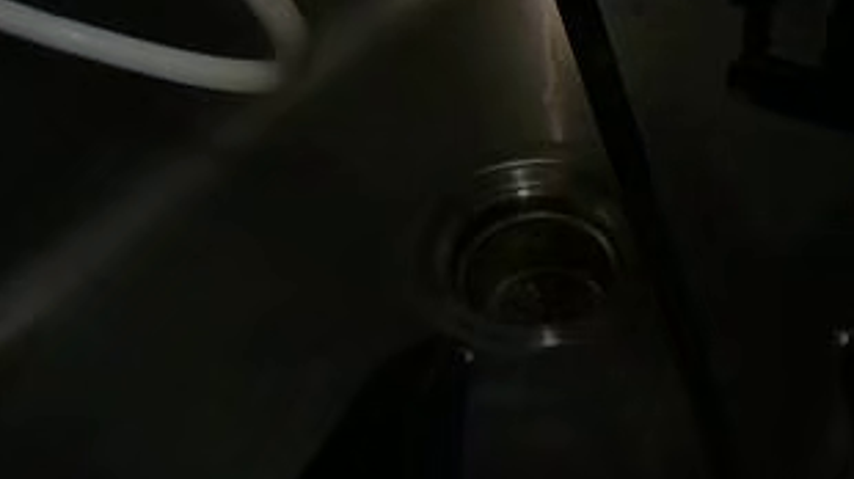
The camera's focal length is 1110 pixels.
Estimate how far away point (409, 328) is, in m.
0.439
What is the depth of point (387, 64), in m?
0.535
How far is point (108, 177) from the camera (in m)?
0.448
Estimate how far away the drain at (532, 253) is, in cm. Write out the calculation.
Actual span: about 8.3 cm
Endpoints: (430, 263), (627, 245)
Span in the image = sqrt((627 - 430)^2 + (263 - 245)^2) = 198 px
Depth = focal length * actual span / span in the image = 1110 * 8.3 / 198 = 46.5 cm
